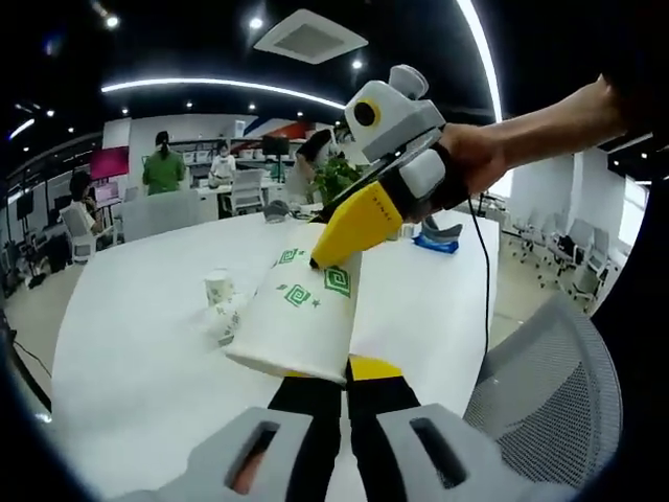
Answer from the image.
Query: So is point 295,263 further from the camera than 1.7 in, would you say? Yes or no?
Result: Yes.
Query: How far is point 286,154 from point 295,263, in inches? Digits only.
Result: 165.3
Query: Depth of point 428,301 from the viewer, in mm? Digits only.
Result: 456
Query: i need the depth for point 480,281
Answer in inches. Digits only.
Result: 21.4
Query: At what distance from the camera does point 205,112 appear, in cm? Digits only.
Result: 346.1
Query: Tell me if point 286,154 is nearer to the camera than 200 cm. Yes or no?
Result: No.
